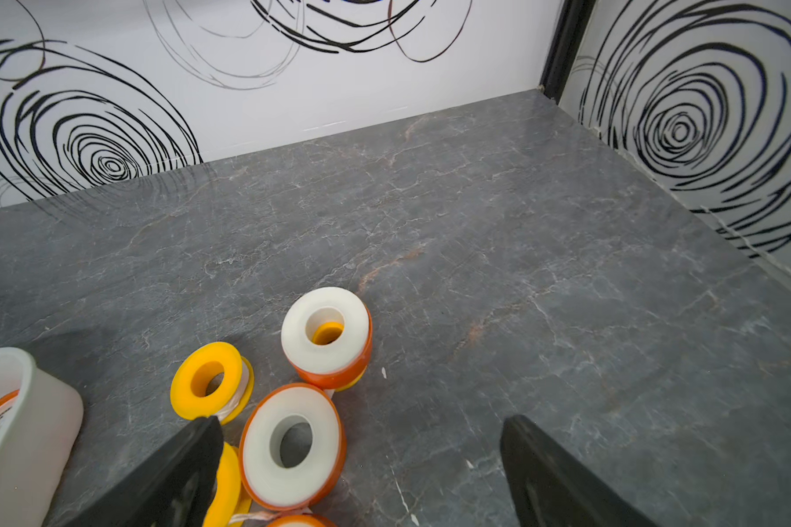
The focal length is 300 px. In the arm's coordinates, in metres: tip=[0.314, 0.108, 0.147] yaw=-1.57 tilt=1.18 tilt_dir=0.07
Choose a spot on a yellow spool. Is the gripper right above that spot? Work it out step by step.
Yellow spool: at (230, 479)
Spot straight below the gripper: (395, 484)
Offset right in the picture: about -0.106 m
Offset up in the picture: about 0.001 m
Picture right, in the arm's axes = (cos(yaw), sin(yaw)) = (cos(-1.57), sin(-1.57)) = (0.001, -1.000)
Picture up, in the arm's axes = (-sin(yaw), cos(yaw)) = (1.000, 0.001)
Move = offset right * picture right + offset up * picture up = -0.106 * (0.001, -1.000) + 0.001 * (1.000, 0.001) = (0.001, 0.106) m
Target = tip + move = (0.314, 0.108) + (0.001, 0.106) = (0.315, 0.214) m
Distance to move = sqrt(0.001^2 + 0.106^2) = 0.106 m
Lined up (within 0.02 m)? 0.106 >= 0.02, so no
